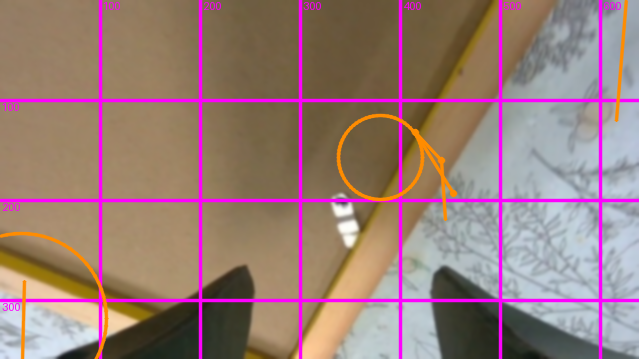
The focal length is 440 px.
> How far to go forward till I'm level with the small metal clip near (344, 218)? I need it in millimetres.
31 millimetres
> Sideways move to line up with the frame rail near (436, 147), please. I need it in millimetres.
33 millimetres right
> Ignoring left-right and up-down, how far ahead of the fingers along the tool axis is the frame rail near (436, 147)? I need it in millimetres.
34 millimetres
